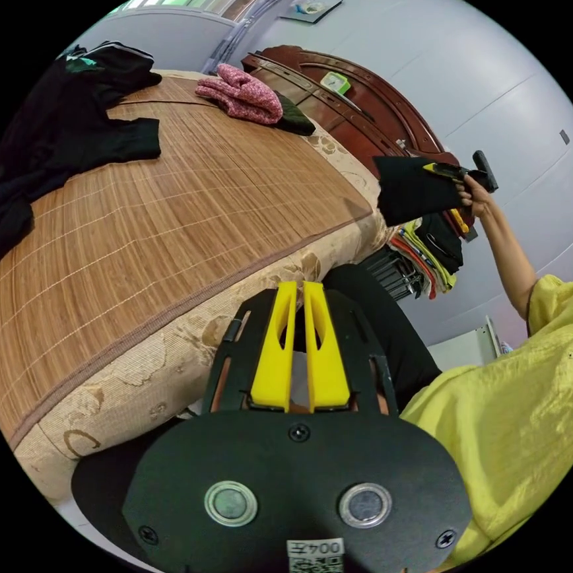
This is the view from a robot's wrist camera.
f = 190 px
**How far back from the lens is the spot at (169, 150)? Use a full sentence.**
The distance from the camera to the spot at (169, 150) is 35 centimetres.

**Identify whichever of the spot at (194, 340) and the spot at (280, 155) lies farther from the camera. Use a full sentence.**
Comparing the spot at (194, 340) with the spot at (280, 155), the object at greater depth is the spot at (280, 155).

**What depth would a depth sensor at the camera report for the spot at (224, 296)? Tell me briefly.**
The spot at (224, 296) is at a depth of 27 centimetres.

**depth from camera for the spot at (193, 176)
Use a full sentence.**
The photo places the spot at (193, 176) at a depth of 35 centimetres.

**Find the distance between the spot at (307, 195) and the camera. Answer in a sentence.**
The camera's distance to the spot at (307, 195) comes out to 58 centimetres.

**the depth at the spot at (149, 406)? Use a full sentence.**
Seen from the camera, the spot at (149, 406) lies at a depth of 17 centimetres.

